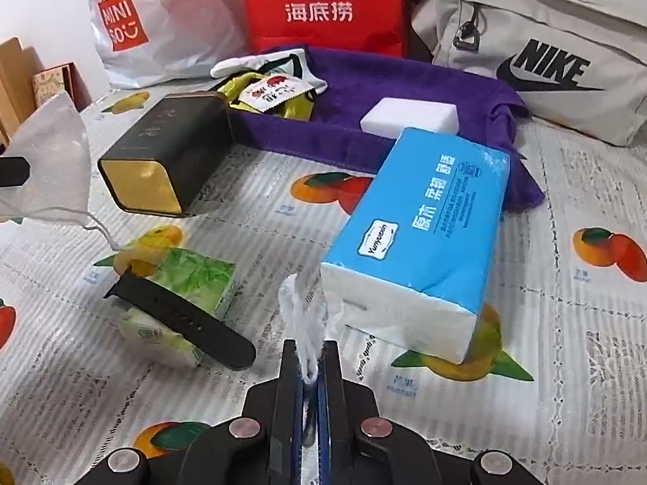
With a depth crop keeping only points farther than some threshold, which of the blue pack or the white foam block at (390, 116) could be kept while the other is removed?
the white foam block

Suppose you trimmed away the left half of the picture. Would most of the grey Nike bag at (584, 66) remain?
yes

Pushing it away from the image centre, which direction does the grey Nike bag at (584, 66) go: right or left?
right

